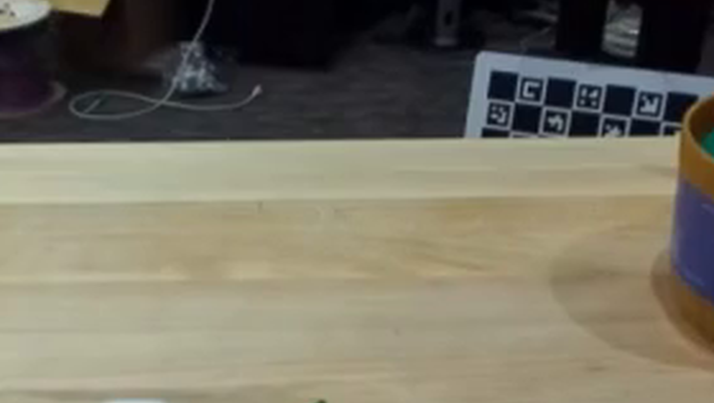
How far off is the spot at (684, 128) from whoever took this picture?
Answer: around 46.6 centimeters
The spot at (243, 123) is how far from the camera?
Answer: around 309.5 centimeters
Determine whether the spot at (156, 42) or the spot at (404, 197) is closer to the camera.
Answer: the spot at (404, 197)
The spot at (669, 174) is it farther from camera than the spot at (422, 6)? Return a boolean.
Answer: false
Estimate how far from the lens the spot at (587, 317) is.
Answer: around 49.8 centimeters
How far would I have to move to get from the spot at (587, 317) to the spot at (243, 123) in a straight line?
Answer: around 266.3 centimeters
